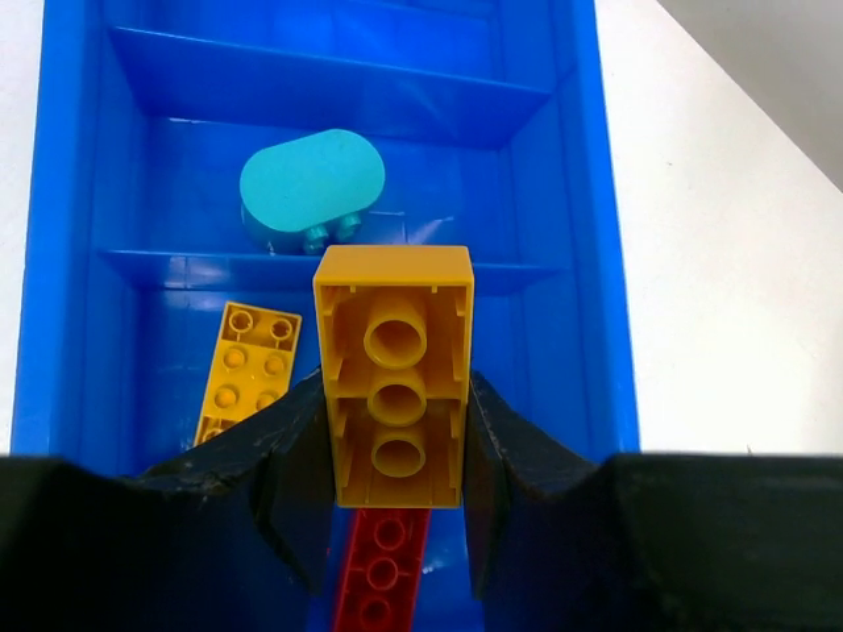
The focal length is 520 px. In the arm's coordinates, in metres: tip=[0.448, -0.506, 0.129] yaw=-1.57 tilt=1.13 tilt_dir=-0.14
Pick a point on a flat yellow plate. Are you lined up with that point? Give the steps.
Flat yellow plate: pixel (248, 370)
Spot straight below the gripper: (400, 378)
Offset right in the picture ≈ -0.044 m
Offset up in the picture ≈ 0.009 m
Picture right, in the arm's axes = (cos(yaw), sin(yaw)) = (cos(-1.57), sin(-1.57)) = (0.001, -1.000)
Picture up, in the arm's axes = (-sin(yaw), cos(yaw)) = (1.000, 0.001)
Move = offset right · picture right + offset up · picture up = -0.044 · (0.001, -1.000) + 0.009 · (1.000, 0.001) = (0.009, 0.044) m
Goal = tip + move = (0.448, -0.506) + (0.009, 0.044) = (0.457, -0.462) m
Length of the move = √(0.009² + 0.044²) = 0.045 m
Lined up (within 0.02 m)? 0.045 ≥ 0.02, so no
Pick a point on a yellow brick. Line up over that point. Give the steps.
Yellow brick: pixel (393, 369)
Spot straight below the gripper: (400, 378)
Offset right in the picture ≈ -0.012 m
Offset up in the picture ≈ -0.003 m
Picture right, in the arm's axes = (cos(yaw), sin(yaw)) = (cos(-1.57), sin(-1.57)) = (0.001, -1.000)
Picture up, in the arm's axes = (-sin(yaw), cos(yaw)) = (1.000, 0.001)
Move = offset right · picture right + offset up · picture up = -0.012 · (0.001, -1.000) + (-0.003) · (1.000, 0.001) = (-0.003, 0.012) m
Goal = tip + move = (0.448, -0.506) + (-0.003, 0.012) = (0.445, -0.494) m
Length of the move = √((-0.003)² + 0.012²) = 0.012 m
Lined up before the move (within 0.02 m)? 0.012 < 0.02, so yes
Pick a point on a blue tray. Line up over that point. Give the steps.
Blue tray: pixel (66, 198)
Spot straight below the gripper: (400, 378)
Offset right in the picture ≈ -0.097 m
Offset up in the picture ≈ 0.048 m
Picture right, in the arm's axes = (cos(yaw), sin(yaw)) = (cos(-1.57), sin(-1.57)) = (0.001, -1.000)
Picture up, in the arm's axes = (-sin(yaw), cos(yaw)) = (1.000, 0.001)
Move = offset right · picture right + offset up · picture up = -0.097 · (0.001, -1.000) + 0.048 · (1.000, 0.001) = (0.048, 0.097) m
Goal = tip + move = (0.448, -0.506) + (0.048, 0.097) = (0.496, -0.409) m
Length of the move = √(0.048² + 0.097²) = 0.108 m
Lined up before the move (within 0.02 m)? 0.108 ≥ 0.02, so no
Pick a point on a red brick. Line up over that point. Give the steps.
Red brick: pixel (382, 574)
Spot straight below the gripper: (400, 378)
Offset right in the picture ≈ 0.015 m (measured in the arm's xy plane; from this camera angle, the point appears left of the landing spot)
Offset up in the picture ≈ -0.072 m
Picture right, in the arm's axes = (cos(yaw), sin(yaw)) = (cos(-1.57), sin(-1.57)) = (0.001, -1.000)
Picture up, in the arm's axes = (-sin(yaw), cos(yaw)) = (1.000, 0.001)
Move = offset right · picture right + offset up · picture up = 0.015 · (0.001, -1.000) + (-0.072) · (1.000, 0.001) = (-0.072, -0.015) m
Goal = tip + move = (0.448, -0.506) + (-0.072, -0.015) = (0.376, -0.521) m
Length of the move = √((-0.072)² + (-0.015)²) = 0.074 m
Lined up before the move (within 0.02 m)? 0.074 ≥ 0.02, so no
